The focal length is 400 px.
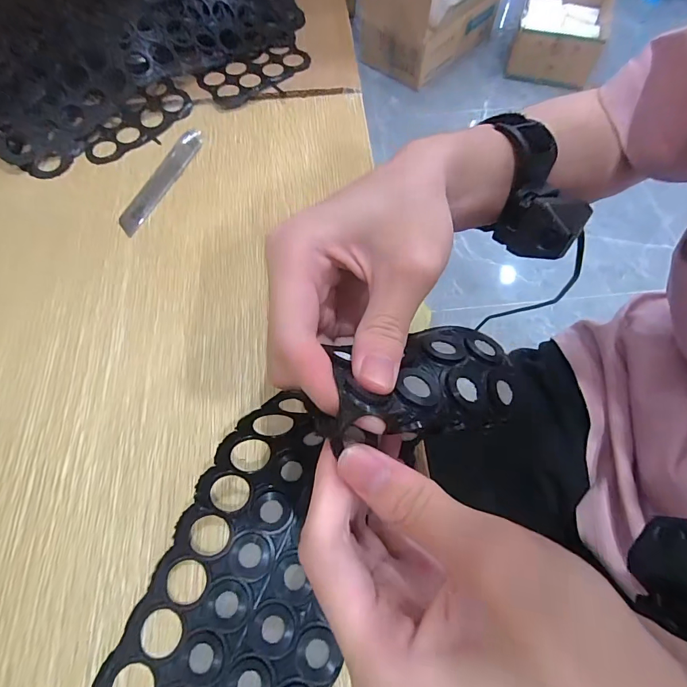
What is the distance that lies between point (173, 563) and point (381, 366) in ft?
0.48

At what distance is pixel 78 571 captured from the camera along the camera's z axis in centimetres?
19.8

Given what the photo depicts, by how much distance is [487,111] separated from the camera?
1.56 metres

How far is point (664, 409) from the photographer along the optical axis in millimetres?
299

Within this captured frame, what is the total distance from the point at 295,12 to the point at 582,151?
12.11 inches

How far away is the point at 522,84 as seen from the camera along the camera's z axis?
1.58 metres

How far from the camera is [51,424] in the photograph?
0.749 feet

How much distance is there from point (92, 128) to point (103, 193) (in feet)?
0.23

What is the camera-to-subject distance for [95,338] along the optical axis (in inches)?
9.84

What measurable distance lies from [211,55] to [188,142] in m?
0.10

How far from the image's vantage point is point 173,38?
0.33m

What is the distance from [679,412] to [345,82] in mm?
377

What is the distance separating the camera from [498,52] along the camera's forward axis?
5.284ft

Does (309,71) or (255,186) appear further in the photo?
(309,71)

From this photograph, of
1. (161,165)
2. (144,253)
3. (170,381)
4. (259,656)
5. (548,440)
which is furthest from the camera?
(548,440)

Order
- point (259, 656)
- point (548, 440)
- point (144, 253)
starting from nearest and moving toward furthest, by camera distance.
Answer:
point (259, 656) < point (144, 253) < point (548, 440)

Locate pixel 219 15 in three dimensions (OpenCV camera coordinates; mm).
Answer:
(-112, -296, 355)

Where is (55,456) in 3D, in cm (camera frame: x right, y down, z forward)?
(-16.0, 6.3, 22.1)

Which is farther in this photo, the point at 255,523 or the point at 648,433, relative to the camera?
the point at 648,433

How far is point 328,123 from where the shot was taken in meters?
0.34

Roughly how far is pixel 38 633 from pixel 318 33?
494 mm

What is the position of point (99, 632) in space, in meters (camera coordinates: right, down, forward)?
(-0.114, 0.134, 0.185)

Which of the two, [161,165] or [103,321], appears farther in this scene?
[161,165]
